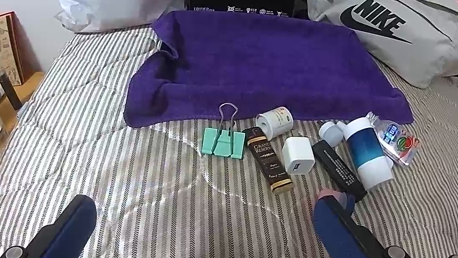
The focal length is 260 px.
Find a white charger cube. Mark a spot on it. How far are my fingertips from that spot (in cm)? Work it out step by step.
Where the fingertips would meet: at (205, 190), depth ≈ 13.1 cm
White charger cube: at (297, 152), depth ≈ 23.8 cm
Forward = object depth - fingertip depth = 23.8 - 13.1 = 10.7 cm
Right of the fingertips ≈ 8.9 cm
Down from the fingertips ≈ -0.6 cm
Distance = √(forward² + right² + down²) = √(10.7² + 8.9² + (-0.6)²) = 13.9 cm
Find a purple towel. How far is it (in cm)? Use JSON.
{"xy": [257, 62], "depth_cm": 36.9}
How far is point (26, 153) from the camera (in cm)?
25.2
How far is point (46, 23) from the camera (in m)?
0.565
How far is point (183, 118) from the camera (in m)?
0.294
